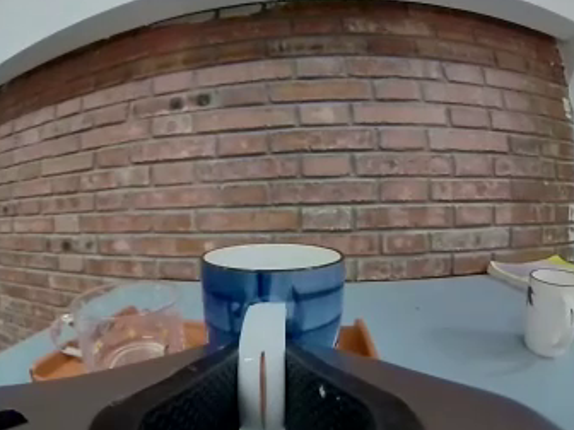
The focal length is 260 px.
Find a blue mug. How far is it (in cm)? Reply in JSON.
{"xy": [272, 289], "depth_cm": 11.3}
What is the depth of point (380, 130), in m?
0.52
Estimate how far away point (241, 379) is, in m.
0.09
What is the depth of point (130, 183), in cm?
60.9
